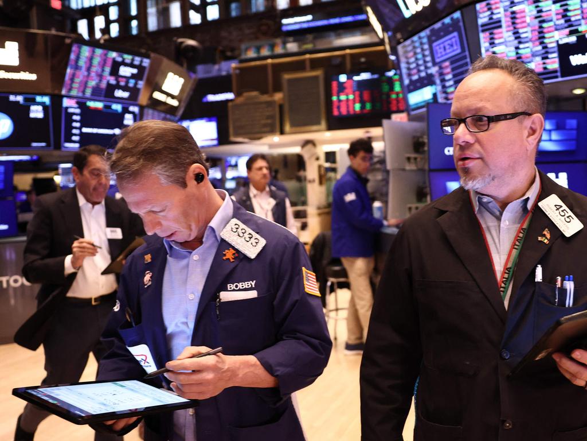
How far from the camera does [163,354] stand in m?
1.54

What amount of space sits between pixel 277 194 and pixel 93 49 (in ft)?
9.72

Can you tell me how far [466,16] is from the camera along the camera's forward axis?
3863 mm

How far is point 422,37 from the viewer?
4.40 meters

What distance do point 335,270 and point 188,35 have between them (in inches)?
666

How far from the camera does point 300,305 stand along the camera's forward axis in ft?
4.96

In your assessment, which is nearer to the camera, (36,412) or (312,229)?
(36,412)

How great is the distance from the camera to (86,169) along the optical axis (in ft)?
10.00

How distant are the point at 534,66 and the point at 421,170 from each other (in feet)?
4.38

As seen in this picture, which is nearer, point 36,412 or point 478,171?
point 478,171

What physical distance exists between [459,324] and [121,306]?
97cm

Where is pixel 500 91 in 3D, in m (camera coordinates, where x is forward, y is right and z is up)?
(1.43, 0.52, 0.33)

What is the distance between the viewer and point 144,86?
734 centimetres

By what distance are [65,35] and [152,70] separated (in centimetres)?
122

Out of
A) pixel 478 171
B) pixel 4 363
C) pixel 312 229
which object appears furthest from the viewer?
pixel 312 229

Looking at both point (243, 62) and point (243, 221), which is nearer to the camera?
point (243, 221)

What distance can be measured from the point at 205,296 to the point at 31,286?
17.4 ft

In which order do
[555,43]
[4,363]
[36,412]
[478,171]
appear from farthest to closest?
[4,363] → [555,43] → [36,412] → [478,171]

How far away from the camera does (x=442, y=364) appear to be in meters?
1.41

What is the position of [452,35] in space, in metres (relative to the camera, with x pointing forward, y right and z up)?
(4.02, 1.13, 1.31)

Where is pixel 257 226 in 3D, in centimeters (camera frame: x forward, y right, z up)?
(162, -10, -2)

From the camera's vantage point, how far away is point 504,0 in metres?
3.63

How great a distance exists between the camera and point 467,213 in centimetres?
148
